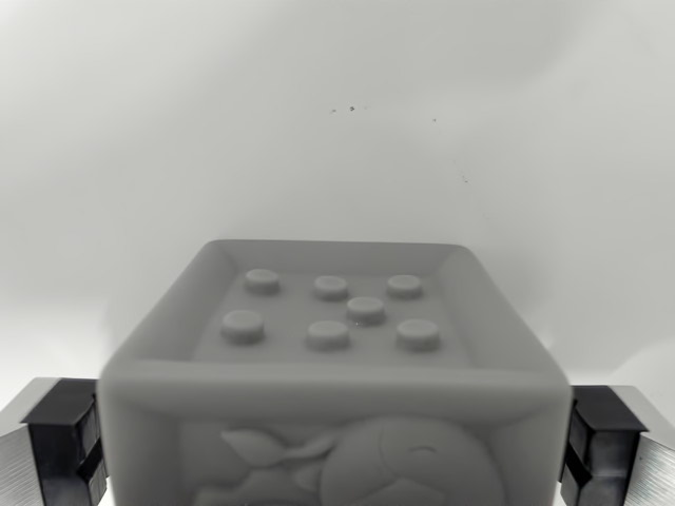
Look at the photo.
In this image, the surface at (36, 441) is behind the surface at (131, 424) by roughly 2.0 centimetres.
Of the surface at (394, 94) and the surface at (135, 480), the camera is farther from the surface at (394, 94).
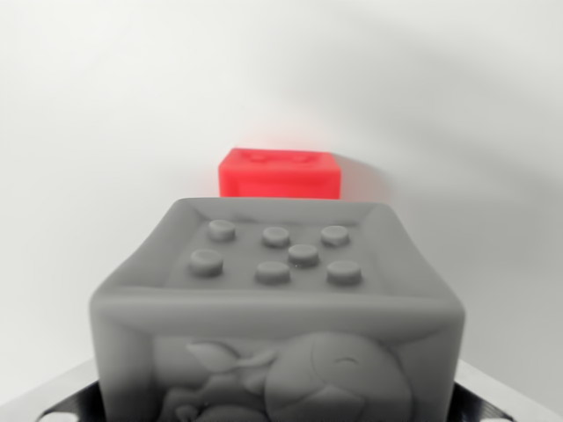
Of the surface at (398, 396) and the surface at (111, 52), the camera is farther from the surface at (111, 52).
